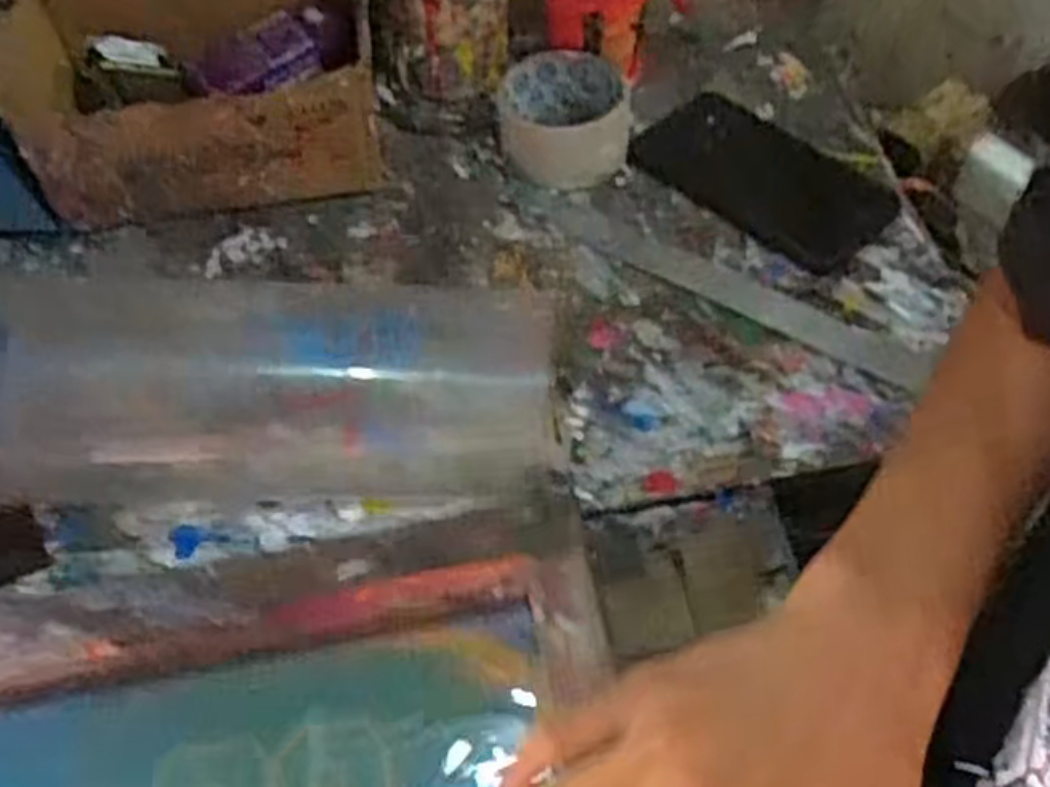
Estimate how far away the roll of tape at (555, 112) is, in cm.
69.5
